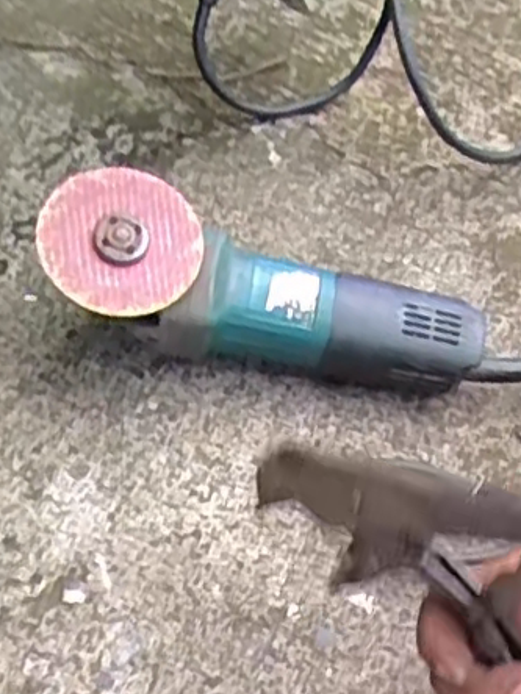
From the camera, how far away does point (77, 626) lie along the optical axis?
0.524 metres

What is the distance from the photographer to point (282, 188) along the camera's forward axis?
0.703 metres

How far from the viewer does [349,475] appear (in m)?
0.357

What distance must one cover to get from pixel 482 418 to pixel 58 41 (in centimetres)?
43.8

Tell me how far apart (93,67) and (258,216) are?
18.1cm

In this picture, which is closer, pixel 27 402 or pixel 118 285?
pixel 118 285

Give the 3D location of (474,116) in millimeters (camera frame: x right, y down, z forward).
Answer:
(177, -186, 768)

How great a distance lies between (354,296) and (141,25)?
335 mm

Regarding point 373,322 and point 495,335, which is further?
point 495,335

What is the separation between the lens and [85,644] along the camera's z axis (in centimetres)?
51.8

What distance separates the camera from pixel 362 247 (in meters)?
0.682

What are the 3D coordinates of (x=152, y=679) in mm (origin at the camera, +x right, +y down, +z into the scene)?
(-63, 192, 509)

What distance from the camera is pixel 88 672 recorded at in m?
0.510

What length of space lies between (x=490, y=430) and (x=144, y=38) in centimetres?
42.1

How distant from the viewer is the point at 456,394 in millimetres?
621

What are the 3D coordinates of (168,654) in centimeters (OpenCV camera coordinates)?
(-5.5, 18.0, 51.8)

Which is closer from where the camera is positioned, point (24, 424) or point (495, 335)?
point (24, 424)

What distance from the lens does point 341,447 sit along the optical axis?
59.7cm

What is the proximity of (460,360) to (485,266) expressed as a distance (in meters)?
0.129

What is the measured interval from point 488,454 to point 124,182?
286 millimetres

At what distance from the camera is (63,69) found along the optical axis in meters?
0.750
